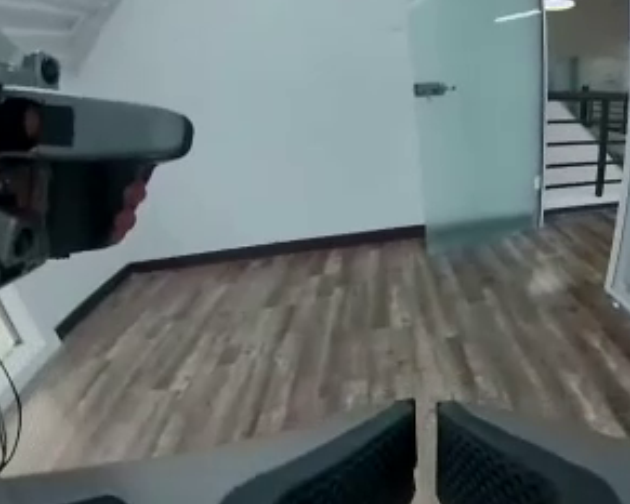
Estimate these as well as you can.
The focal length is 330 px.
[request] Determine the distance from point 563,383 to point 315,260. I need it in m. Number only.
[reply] 1.62
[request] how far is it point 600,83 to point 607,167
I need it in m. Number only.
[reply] 0.72
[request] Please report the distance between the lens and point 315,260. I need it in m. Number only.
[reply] 2.19
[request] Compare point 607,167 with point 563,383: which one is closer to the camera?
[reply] point 563,383
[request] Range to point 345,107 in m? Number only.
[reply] 1.86
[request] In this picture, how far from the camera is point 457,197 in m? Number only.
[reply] 1.89
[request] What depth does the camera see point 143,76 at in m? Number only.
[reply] 1.97
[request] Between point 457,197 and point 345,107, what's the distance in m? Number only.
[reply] 0.90
